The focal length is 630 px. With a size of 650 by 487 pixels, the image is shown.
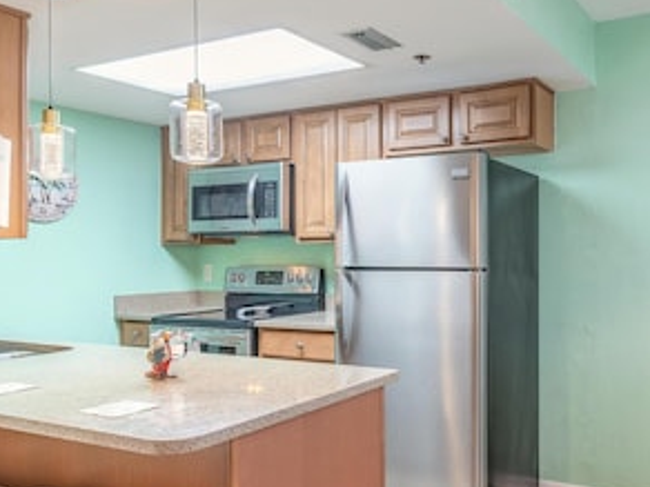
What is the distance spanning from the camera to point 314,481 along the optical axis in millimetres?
1689

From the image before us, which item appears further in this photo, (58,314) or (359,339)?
(58,314)

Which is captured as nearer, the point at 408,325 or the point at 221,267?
the point at 408,325

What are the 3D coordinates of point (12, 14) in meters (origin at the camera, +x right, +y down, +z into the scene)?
(-1.07, -0.81, 2.51)

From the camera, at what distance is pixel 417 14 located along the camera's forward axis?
7.35 ft

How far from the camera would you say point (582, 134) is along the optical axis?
3124mm

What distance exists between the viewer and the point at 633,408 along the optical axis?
9.66 feet

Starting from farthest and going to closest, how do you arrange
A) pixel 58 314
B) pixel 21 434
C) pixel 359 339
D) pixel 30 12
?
pixel 58 314, pixel 359 339, pixel 30 12, pixel 21 434

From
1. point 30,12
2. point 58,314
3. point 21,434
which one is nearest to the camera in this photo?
point 21,434

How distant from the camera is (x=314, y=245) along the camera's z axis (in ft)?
13.6

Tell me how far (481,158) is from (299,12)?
990mm

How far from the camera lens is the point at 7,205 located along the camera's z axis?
237 centimetres

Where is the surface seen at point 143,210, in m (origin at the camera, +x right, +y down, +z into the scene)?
(-1.14, -0.22, 4.50)

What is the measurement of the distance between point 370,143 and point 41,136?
1.75 meters

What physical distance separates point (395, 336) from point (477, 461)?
0.68 meters

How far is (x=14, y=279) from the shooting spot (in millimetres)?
3804

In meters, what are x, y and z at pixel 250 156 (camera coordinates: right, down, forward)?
(-0.42, -0.53, 4.03)

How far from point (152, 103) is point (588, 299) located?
2.67m

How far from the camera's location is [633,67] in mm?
2950

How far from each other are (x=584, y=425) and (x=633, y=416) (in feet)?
0.87

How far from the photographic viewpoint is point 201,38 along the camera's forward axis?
267 cm

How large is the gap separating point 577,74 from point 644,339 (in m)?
1.36
